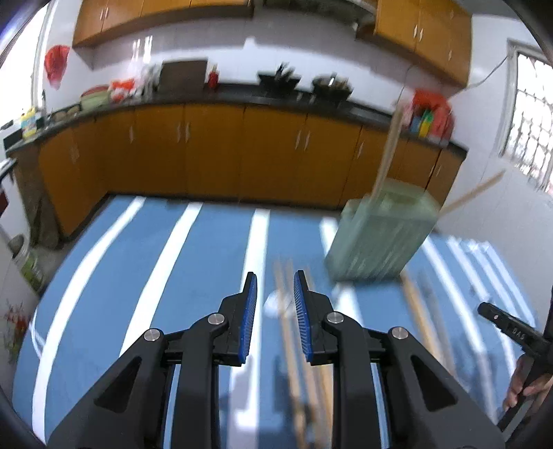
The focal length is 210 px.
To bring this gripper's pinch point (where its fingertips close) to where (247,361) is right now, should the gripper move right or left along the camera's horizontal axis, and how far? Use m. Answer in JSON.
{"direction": "left", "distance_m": 0.030}

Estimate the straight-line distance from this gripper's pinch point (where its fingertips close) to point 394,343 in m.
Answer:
0.083

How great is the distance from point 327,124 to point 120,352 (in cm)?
140.1

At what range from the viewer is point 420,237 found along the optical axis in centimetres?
24.9

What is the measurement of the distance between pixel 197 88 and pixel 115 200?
4.980 ft

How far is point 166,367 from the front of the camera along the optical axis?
5.9cm

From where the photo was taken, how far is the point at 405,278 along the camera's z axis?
0.314 metres

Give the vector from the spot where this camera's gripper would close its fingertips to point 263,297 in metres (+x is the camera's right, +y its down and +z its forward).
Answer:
(-0.016, 0.060, 0.136)

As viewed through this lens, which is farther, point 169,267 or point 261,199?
point 261,199

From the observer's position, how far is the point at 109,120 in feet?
3.336

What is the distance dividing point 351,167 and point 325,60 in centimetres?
97.6

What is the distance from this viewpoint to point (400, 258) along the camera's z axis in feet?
0.904

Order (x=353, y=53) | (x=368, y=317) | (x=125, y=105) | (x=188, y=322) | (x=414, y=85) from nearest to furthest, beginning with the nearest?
(x=188, y=322) → (x=368, y=317) → (x=125, y=105) → (x=353, y=53) → (x=414, y=85)

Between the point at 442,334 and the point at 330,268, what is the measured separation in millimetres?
229

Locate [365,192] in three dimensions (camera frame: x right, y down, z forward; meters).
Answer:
(0.698, -0.243, 1.541)

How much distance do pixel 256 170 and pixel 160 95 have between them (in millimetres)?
963

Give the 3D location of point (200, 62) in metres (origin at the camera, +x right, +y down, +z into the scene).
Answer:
(-0.614, -1.319, 1.287)

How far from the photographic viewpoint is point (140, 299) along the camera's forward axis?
0.732 ft

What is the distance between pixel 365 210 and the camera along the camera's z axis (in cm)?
21.8

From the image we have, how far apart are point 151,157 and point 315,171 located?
3.764ft

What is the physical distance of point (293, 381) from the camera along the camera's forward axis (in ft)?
0.594

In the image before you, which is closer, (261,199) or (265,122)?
(265,122)

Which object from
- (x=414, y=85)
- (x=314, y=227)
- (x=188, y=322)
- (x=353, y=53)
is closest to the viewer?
(x=188, y=322)

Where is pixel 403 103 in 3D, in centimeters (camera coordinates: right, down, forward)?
(124.9, -118.8, 156.7)

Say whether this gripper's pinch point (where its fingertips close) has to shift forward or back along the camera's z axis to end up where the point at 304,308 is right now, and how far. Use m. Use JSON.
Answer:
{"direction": "back", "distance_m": 0.043}

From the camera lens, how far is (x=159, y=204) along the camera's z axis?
1.265ft

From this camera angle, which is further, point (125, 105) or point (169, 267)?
point (125, 105)
